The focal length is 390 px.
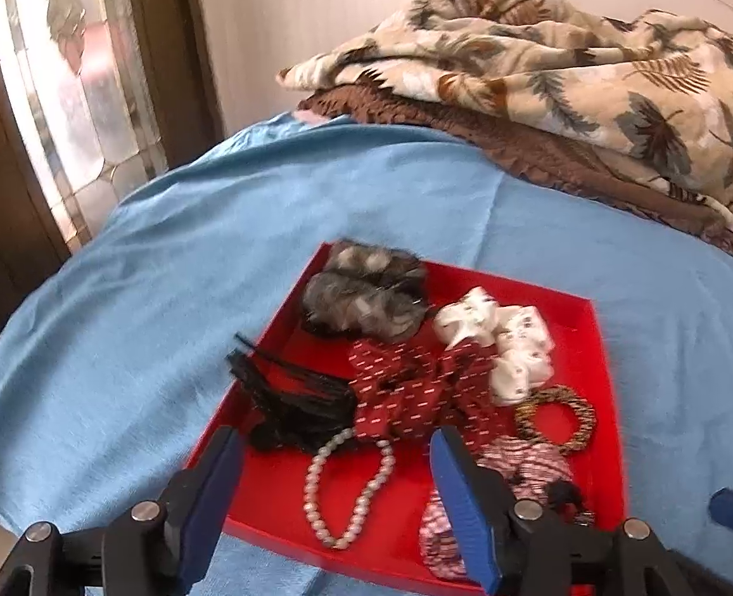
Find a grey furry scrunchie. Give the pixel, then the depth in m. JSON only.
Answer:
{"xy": [364, 295], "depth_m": 0.245}

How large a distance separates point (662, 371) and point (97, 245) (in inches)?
25.00

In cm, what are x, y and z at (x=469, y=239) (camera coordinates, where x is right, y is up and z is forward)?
(11.2, 6.4, 41.1)

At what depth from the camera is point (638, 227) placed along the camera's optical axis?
46.7 centimetres

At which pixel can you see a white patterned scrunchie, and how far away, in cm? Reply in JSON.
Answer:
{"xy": [503, 343], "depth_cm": 25.8}

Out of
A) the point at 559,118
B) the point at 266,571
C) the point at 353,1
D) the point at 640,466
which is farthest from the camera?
the point at 353,1

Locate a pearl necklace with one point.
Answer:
(348,494)

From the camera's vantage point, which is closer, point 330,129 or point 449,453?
point 449,453

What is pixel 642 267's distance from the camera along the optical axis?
0.390 metres

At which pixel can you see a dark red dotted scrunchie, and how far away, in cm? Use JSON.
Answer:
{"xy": [408, 396], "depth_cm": 18.7}

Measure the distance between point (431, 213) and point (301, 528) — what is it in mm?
373

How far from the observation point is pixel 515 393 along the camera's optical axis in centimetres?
22.9

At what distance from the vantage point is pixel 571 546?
0.063 m

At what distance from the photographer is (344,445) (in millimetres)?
209

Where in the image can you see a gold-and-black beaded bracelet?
(557, 420)

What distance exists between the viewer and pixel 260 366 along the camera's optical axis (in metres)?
0.238

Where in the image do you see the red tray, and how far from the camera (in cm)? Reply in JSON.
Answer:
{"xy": [598, 364], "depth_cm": 24.5}

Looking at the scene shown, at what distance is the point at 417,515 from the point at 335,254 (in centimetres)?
19.7

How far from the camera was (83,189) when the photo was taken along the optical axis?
2.270 feet

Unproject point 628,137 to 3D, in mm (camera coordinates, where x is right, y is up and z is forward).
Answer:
(383, 242, 439)

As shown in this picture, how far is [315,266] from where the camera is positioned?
30.6 centimetres

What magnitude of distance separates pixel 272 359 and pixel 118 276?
257 mm

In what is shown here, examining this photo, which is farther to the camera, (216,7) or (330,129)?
(216,7)
